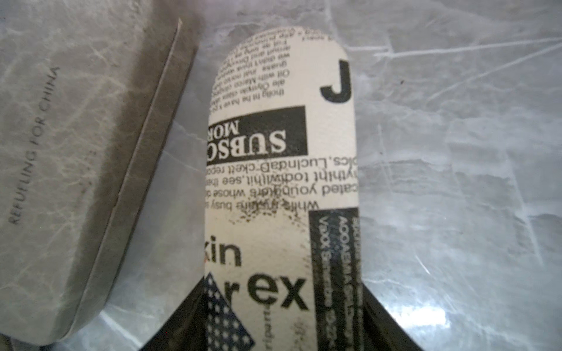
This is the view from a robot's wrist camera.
[request] Checking: how far is the grey marbled case located at (61, 152) from my camera right now?
1: 5 centimeters
2: 24 centimeters
3: 14 centimeters
4: 8 centimeters
[reply] 4
[request] What's the camera's distance to the point at (224, 330)?
1: 2 centimeters
2: 1 centimeter
3: 6 centimeters
4: 4 centimeters
[reply] 3
[request] distance from camera to the point at (282, 216)?
1: 2 centimeters
2: 6 centimeters
3: 3 centimeters
[reply] 2
[request] I want to know how far the point at (219, 277) is from the camera.
1: 3 centimeters
2: 7 centimeters
[reply] 2
[request] What distance is the point at (99, 210) from the camera at?
1: 1 centimeter
2: 9 centimeters
3: 2 centimeters
4: 4 centimeters
[reply] 2
[request] how about the point at (117, 236), is it farther than 20 centimeters from the camera
1: No
2: Yes
[reply] 1
